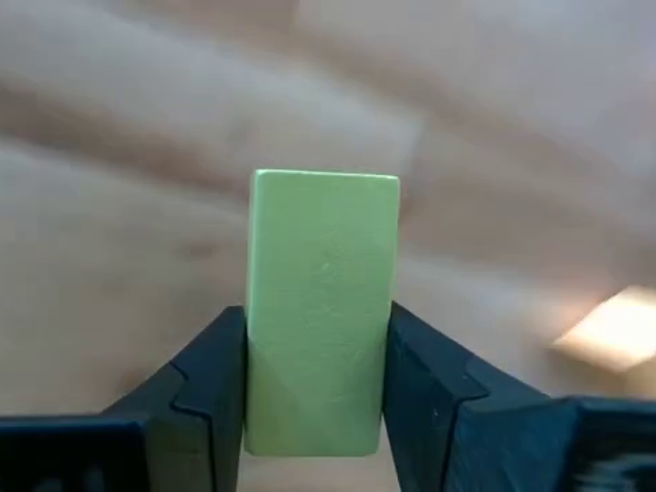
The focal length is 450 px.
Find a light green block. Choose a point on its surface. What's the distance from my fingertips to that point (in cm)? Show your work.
Where the fingertips would meet: pixel (306, 322), depth ≈ 10.9 cm
Light green block: pixel (324, 219), depth ≈ 8.9 cm
Forward = object depth - fingertip depth = 8.9 - 10.9 = -2.0 cm
Right of the fingertips ≈ 0.2 cm
Down from the fingertips ≈ -2.4 cm
Distance = √(forward² + right² + down²) = √((-2.0)² + 0.2² + (-2.4)²) = 3.1 cm
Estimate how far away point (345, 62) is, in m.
0.143
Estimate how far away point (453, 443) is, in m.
0.063
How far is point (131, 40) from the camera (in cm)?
12.7
